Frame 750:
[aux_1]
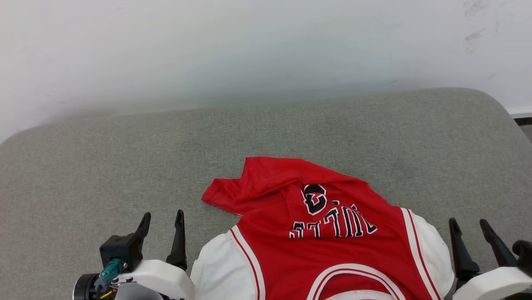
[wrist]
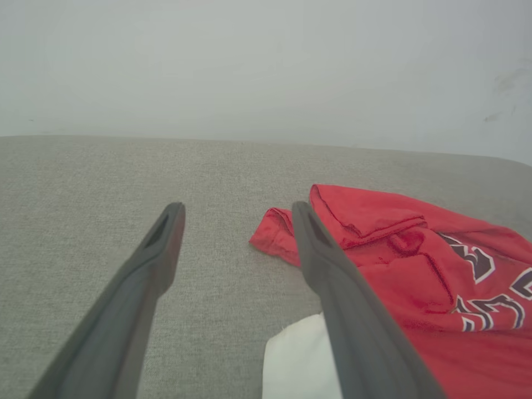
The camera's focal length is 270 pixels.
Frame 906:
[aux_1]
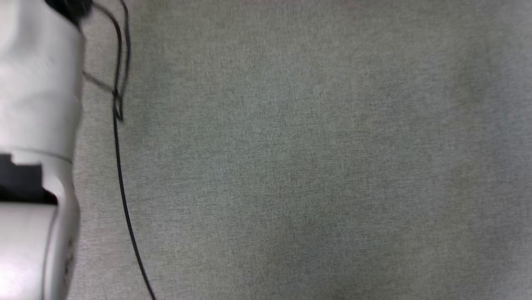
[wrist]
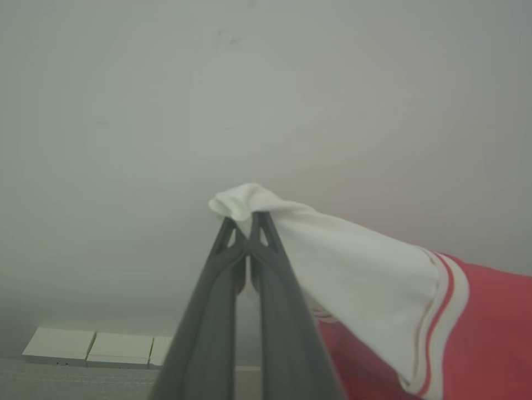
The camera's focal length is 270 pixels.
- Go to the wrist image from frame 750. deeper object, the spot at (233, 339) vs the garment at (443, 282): The garment at (443, 282).
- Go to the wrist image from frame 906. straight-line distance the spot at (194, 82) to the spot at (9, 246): 29.8 cm.
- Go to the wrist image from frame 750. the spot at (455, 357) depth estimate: 20.9 cm.
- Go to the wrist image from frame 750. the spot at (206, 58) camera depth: 52.8 cm.
